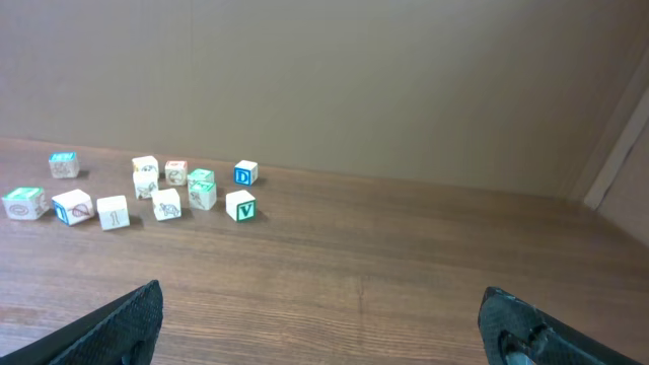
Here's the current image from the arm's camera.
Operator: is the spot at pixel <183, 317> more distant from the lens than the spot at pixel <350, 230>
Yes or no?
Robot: No
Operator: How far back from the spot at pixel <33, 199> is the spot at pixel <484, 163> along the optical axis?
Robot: 9.0 inches, approximately.
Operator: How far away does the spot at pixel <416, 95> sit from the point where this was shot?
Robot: 22.5 inches, roughly.
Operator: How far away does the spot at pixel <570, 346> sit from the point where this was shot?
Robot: Estimated at 2.4 inches.
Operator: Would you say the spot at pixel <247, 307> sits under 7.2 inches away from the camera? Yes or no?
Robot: No
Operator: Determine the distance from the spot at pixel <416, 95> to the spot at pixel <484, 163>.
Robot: Somewhere around 7.6 inches.
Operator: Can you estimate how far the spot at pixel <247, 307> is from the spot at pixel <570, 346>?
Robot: 11.7 inches or so.
